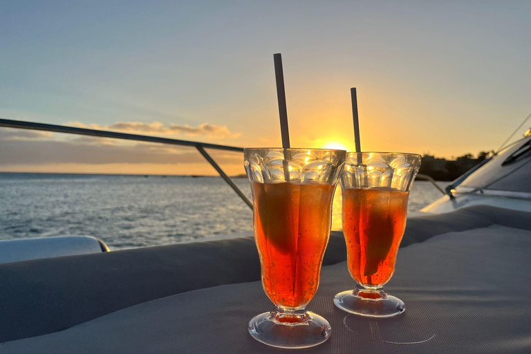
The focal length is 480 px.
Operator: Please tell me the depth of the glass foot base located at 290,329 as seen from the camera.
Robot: 41.2 centimetres
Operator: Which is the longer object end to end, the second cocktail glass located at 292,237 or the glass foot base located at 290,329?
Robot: The second cocktail glass
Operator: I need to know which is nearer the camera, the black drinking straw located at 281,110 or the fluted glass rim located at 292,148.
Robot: The fluted glass rim
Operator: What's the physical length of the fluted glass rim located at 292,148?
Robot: 8.8 centimetres
